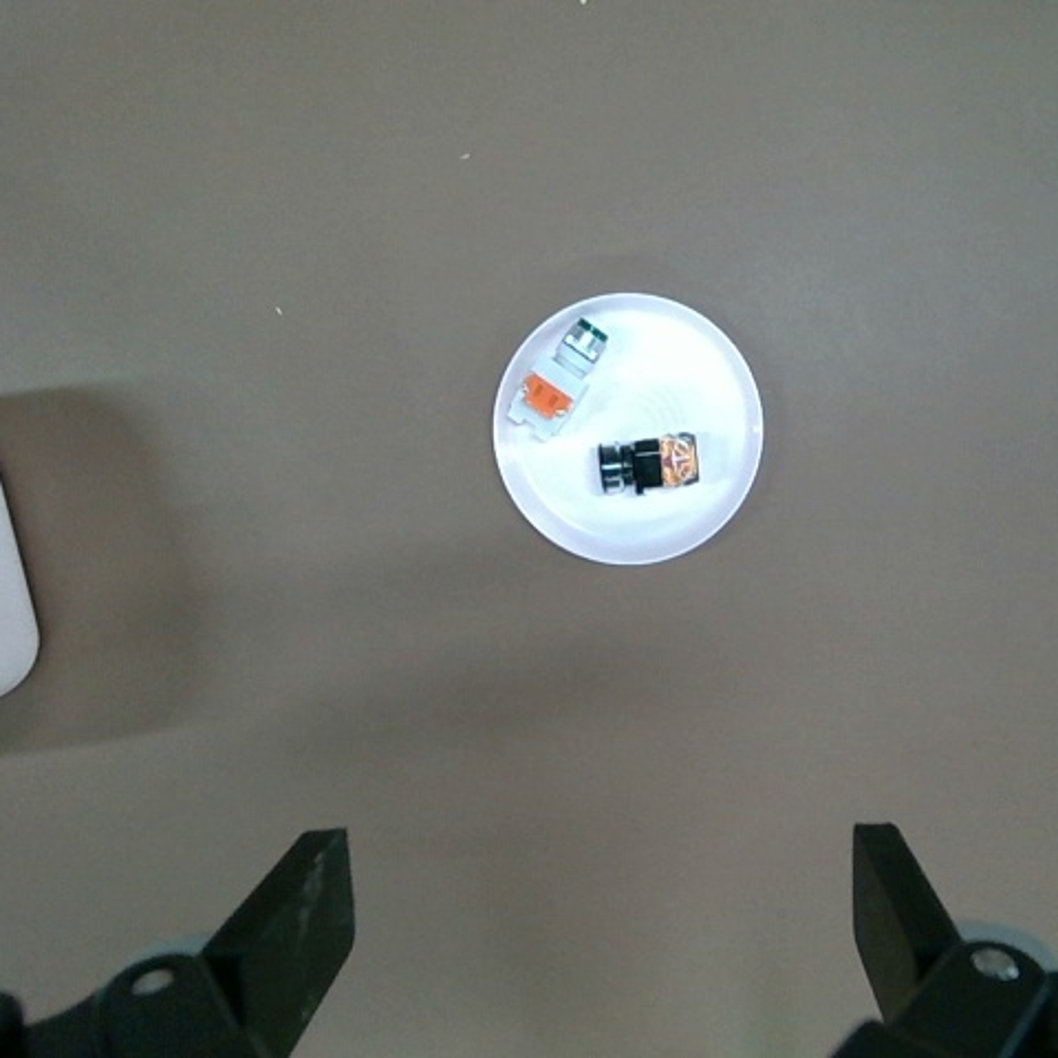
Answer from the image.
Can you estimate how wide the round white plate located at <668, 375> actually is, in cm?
My estimate is 18.3 cm.
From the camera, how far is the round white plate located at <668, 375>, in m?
The depth is 0.590 m.
